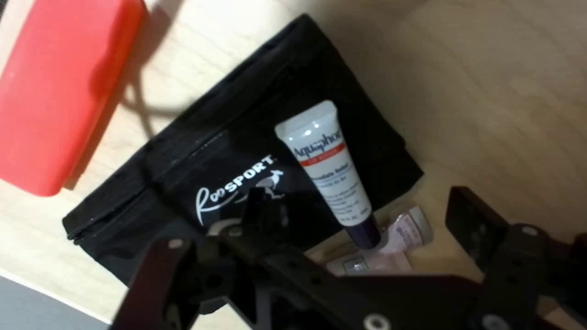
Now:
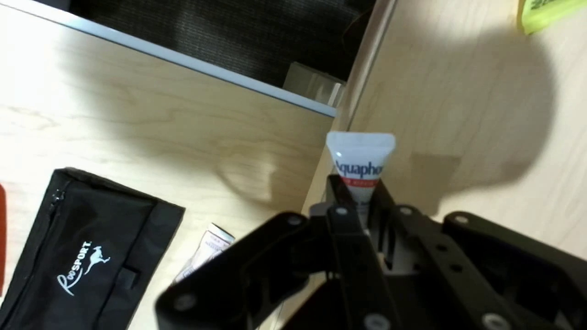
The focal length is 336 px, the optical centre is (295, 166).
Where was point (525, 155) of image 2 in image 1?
out of view
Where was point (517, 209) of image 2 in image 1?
out of view
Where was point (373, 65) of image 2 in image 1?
out of view
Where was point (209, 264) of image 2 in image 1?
on the gripper
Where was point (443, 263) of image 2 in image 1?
on the gripper
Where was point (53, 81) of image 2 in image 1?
out of view
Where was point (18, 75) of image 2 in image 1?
out of view
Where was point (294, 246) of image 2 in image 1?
on the gripper
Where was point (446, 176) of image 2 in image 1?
out of view
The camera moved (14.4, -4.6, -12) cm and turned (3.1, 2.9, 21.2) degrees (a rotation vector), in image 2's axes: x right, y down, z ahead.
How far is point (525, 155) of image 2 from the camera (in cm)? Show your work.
Same point in image 1: out of view, so can't triangulate
Depth ~ 26.5 cm
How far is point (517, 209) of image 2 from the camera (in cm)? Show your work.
Same point in image 1: out of view, so can't triangulate
Depth ~ 28.3 cm
